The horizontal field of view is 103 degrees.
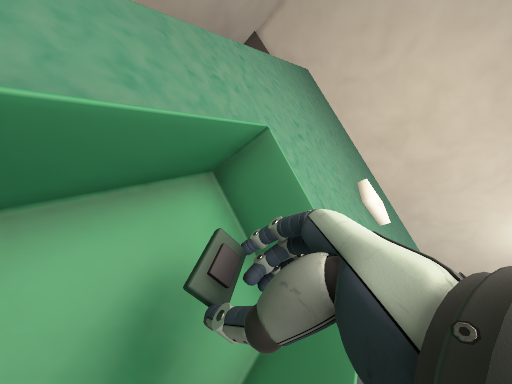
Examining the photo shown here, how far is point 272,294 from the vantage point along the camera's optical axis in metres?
0.080

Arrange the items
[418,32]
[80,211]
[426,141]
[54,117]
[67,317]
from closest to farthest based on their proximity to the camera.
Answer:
[54,117] < [67,317] < [80,211] < [418,32] < [426,141]

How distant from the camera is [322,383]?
0.165 meters

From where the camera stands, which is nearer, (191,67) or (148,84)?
(148,84)

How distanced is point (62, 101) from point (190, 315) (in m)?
0.197

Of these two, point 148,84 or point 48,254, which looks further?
point 148,84

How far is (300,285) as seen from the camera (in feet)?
0.241

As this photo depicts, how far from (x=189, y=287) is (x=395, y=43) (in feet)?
9.070

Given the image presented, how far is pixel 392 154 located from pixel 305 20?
5.801 ft

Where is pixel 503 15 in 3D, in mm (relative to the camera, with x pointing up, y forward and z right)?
(1451, 1668, 2034)

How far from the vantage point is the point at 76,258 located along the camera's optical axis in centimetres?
15.7

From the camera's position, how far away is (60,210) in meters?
0.162

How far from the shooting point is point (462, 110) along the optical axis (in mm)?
2006

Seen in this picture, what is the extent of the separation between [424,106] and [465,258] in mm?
2035

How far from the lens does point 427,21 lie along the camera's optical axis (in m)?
1.836

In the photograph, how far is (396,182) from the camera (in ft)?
8.227

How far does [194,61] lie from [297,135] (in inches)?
17.04

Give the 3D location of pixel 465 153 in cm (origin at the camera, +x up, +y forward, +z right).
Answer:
(40.6, 214.2, 221.1)

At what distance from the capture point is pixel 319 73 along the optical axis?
230.9 cm

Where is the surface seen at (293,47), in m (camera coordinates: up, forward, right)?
(1.633, 2.293, 0.424)

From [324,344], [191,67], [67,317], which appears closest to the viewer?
[67,317]

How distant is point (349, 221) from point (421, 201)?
3122 millimetres

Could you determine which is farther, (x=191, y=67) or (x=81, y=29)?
(x=191, y=67)
